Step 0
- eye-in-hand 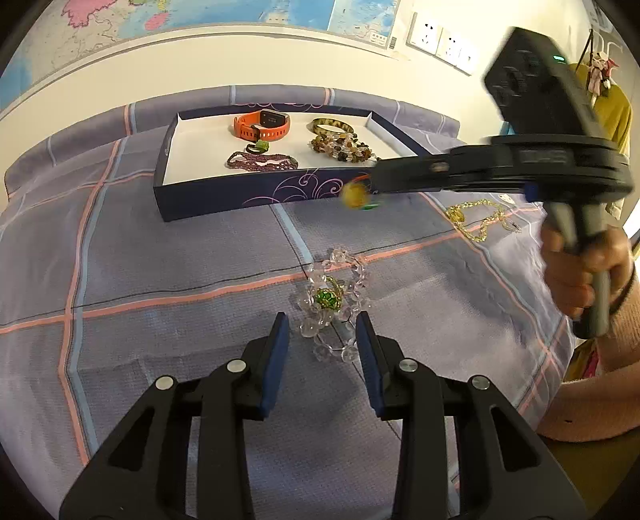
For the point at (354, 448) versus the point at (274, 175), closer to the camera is the point at (354, 448).
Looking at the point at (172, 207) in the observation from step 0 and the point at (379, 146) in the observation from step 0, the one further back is the point at (379, 146) in the observation from step 0.
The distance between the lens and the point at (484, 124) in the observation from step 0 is 59.6 cm.
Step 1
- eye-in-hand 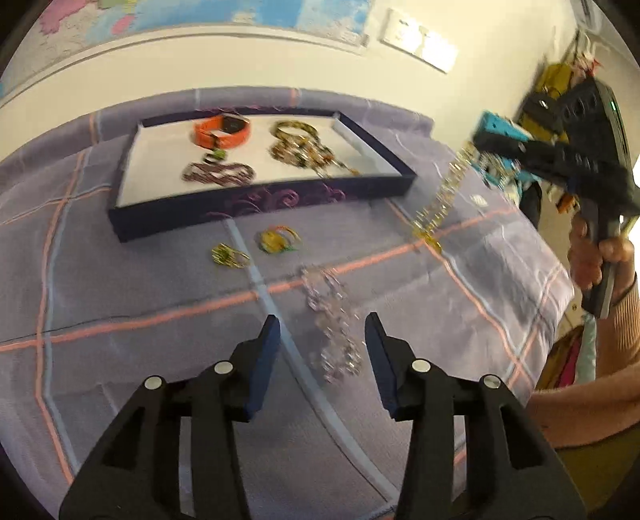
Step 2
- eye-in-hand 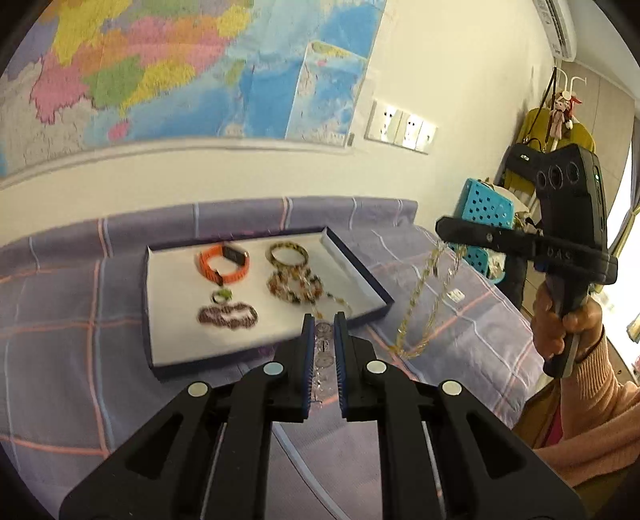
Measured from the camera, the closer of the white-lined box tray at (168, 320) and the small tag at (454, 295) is the white-lined box tray.
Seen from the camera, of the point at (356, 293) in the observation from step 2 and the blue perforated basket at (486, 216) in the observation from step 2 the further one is the blue perforated basket at (486, 216) in the observation from step 2.
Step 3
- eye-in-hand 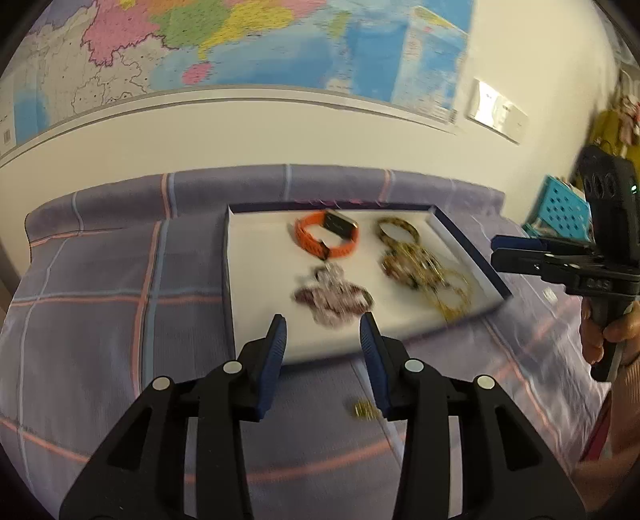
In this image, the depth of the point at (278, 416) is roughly 13.9 cm.
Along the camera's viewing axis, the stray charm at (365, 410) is 15.0 cm out.
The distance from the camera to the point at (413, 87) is 29.7 cm.
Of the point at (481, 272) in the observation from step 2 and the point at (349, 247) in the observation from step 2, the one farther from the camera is the point at (481, 272) in the observation from step 2.
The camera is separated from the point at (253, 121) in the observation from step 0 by 27.9 cm.
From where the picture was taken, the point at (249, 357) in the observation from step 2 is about 22.1 cm away.
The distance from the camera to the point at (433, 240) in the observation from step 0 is 20.3 cm.
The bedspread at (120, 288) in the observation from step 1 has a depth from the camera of 11.8 cm.
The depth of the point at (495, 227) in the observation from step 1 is 29.5 cm.
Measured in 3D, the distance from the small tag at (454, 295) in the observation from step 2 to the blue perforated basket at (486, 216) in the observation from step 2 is 57.5 cm.
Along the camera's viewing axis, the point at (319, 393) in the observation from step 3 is 15.7 cm out.
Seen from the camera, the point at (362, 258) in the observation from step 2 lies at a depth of 42.4 cm.
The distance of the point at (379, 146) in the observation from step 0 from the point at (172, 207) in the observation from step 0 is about 27.6 cm.
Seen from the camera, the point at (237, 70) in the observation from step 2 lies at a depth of 26.6 cm.
